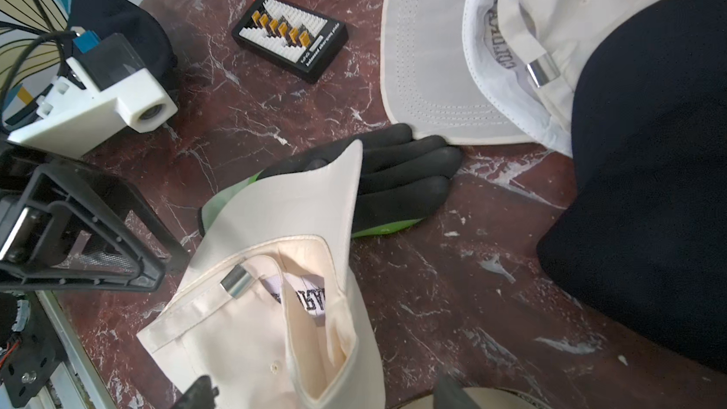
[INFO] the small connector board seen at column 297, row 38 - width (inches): 2.8
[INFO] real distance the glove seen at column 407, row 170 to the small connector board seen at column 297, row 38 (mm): 207
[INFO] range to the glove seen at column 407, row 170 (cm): 24.5
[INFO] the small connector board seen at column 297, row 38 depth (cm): 33.6
